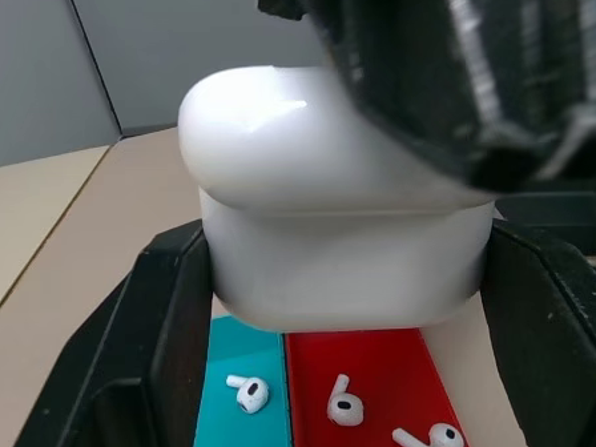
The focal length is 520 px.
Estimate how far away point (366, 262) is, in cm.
8.7
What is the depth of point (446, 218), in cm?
8.2
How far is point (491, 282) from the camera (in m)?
0.087
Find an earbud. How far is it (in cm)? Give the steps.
Position in the image: (343, 406)
Opposite edges: (345, 375), (345, 426)
Size in pixels = 426 − 375 = 51 px
Actual size ≈ 2.5 cm
Distance = focal length × actual size / size in pixels = 520 × 2.5 / 51 = 25.5 cm
